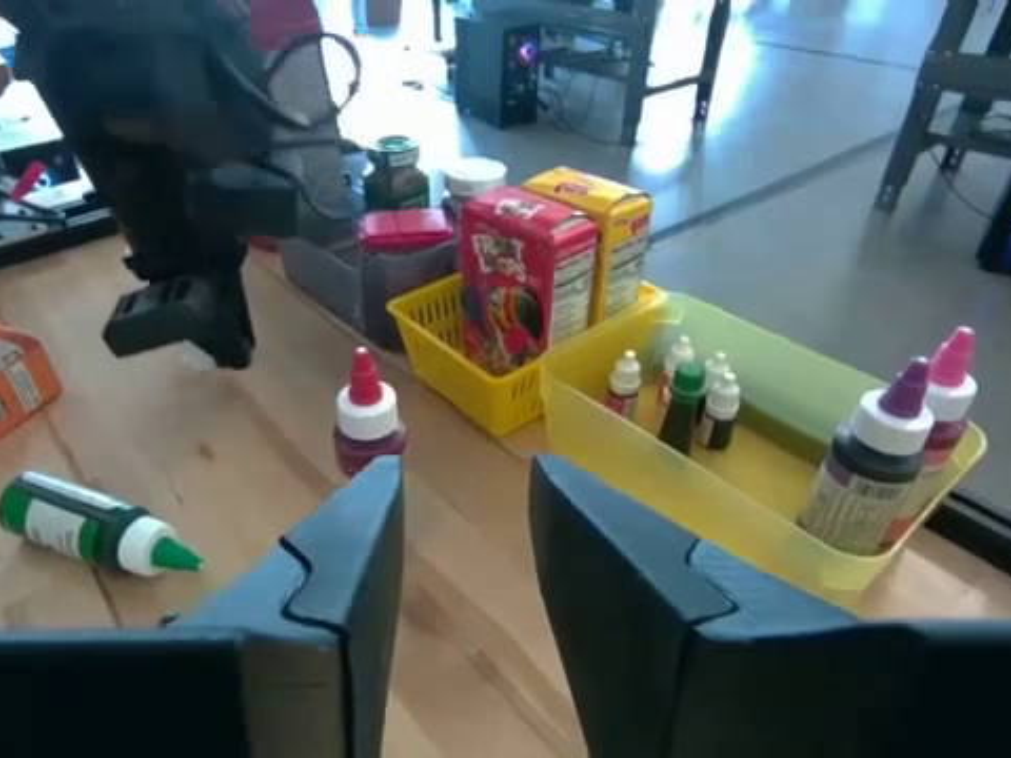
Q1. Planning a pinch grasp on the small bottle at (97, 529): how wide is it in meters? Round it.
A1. 0.03

